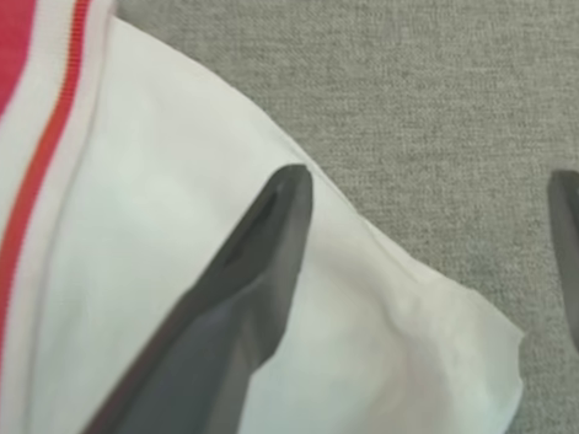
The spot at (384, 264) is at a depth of thirteen centimetres.
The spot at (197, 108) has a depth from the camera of fourteen centimetres.
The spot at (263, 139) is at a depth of fourteen centimetres.
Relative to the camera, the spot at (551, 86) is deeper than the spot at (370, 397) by two centimetres.
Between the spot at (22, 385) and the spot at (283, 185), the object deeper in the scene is the spot at (22, 385).
